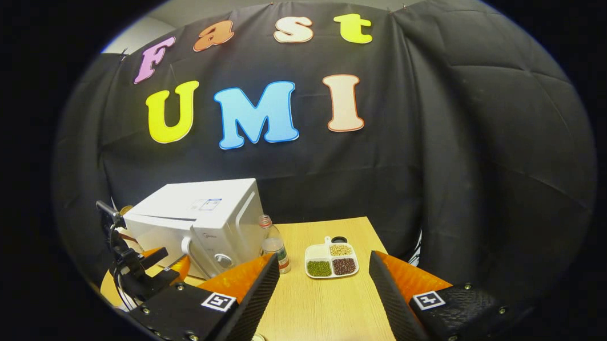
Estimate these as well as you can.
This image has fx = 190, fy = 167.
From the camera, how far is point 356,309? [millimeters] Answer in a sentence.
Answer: The camera sees point 356,309 at a depth of 286mm.
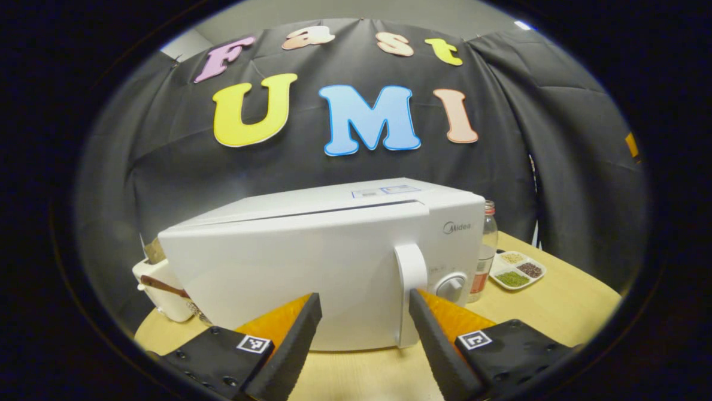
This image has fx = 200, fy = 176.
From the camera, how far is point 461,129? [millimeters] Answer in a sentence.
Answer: The camera sees point 461,129 at a depth of 691mm.
